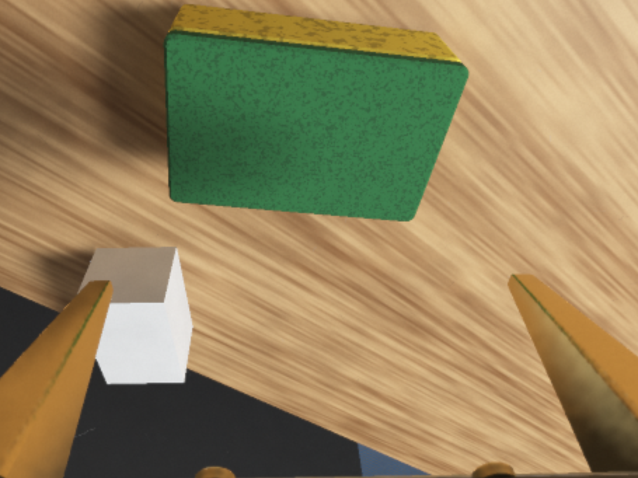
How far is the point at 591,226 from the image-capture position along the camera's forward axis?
0.799ft

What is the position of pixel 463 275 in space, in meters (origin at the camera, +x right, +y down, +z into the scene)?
(0.076, 0.019, 0.259)

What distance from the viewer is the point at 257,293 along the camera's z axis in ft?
0.84

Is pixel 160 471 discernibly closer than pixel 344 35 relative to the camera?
No

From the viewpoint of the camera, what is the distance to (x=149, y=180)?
0.668 feet

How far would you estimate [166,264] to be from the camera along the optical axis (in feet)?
0.72

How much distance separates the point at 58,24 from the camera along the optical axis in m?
0.16

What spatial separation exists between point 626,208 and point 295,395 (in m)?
0.22

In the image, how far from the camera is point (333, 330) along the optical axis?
0.922 feet

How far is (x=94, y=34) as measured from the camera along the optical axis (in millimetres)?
162

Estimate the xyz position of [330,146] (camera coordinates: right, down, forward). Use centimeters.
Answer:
(0.4, -3.1, 16.0)

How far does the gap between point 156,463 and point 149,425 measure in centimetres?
3.9

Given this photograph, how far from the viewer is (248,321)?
271 mm

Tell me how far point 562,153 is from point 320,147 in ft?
0.39

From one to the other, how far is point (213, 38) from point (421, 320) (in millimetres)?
201
